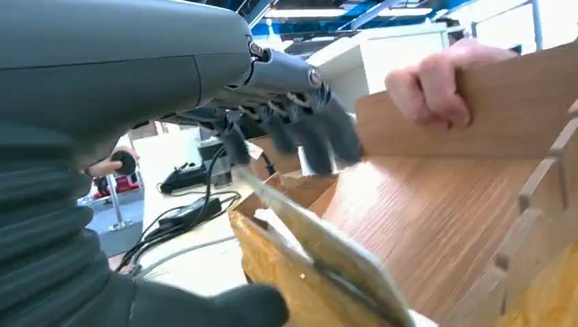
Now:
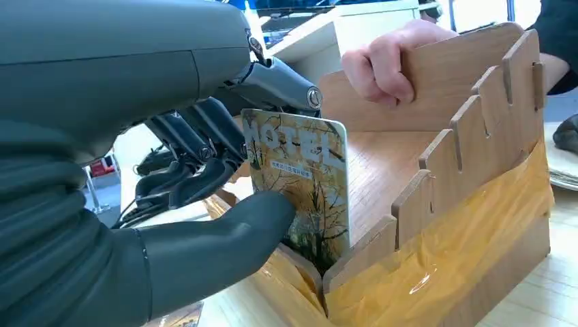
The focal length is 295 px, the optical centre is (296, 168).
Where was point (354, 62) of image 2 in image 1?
[400, 82]
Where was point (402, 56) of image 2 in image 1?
[457, 76]
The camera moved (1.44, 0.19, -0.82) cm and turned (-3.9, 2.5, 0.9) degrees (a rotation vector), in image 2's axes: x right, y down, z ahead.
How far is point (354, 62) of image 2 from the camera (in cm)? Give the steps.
Match in image 1: (400, 82)
Lens distortion: small
Without the rotation = (400, 82) rotated by (3.9, -2.5, -0.9) degrees = (386, 60)
Disparity in x = 386 - 354 = 32 px
Pixels from centre = 386 - 296 = 90 px
Depth = (focal length × move right - pixels from centre × move ahead) / disparity = (295 × 1.44 - 90 × (-0.82)) / 32 = (424.8 - (-73.8)) / 32 = 498.6 / 32 = 15.6 cm
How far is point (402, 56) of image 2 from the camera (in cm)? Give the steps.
Match in image 1: (457, 76)
Lens distortion: small
Without the rotation = (457, 76) rotated by (3.9, -2.5, -0.9) degrees = (443, 53)
Disparity in x = 443 - 402 = 41 px
Pixels from centre = 443 - 296 = 147 px
Depth = (focal length × move right - pixels from centre × move ahead) / disparity = (295 × 1.44 - 147 × (-0.82)) / 41 = (424.8 - (-120.54)) / 41 = 545.34 / 41 = 13.3 cm
